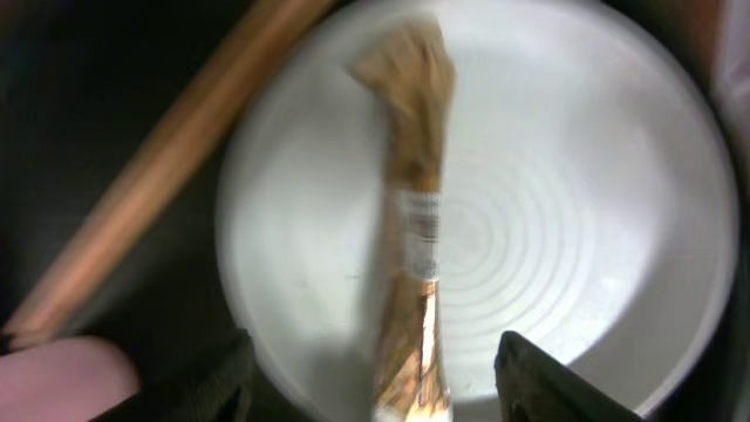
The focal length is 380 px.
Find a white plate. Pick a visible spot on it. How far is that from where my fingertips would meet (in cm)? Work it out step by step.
Where the fingertips would meet: at (370, 349), depth ~ 9.5 cm
White plate: at (590, 223), depth ~ 14.9 cm
Forward = object depth - fingertip depth = 14.9 - 9.5 = 5.4 cm
Right of the fingertips ~ 8.6 cm
Down from the fingertips ~ -3.0 cm
Straight-line distance = sqrt(forward**2 + right**2 + down**2) = sqrt(5.4**2 + 8.6**2 + (-3.0)**2) = 10.6 cm
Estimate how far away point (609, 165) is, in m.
0.144
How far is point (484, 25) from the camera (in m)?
0.140
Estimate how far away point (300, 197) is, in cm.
16.6
